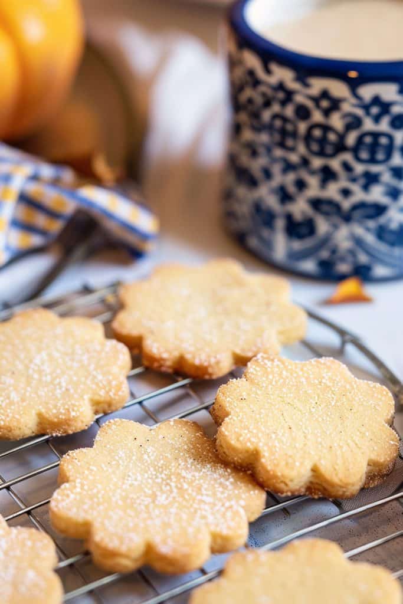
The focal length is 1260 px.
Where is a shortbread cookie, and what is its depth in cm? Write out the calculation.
Pixel: (153, 498)
Endpoints: (57, 491), (262, 506)
Size in the image = √((262 - 57)² + (506 - 491)²) = 206 px
Physical size ≈ 6.6 cm
Depth = focal length · physical size / size in the image = 1260 · 6.6 / 206 = 40.4 cm
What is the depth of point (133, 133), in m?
0.60
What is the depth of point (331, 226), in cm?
50.6
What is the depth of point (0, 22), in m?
0.54
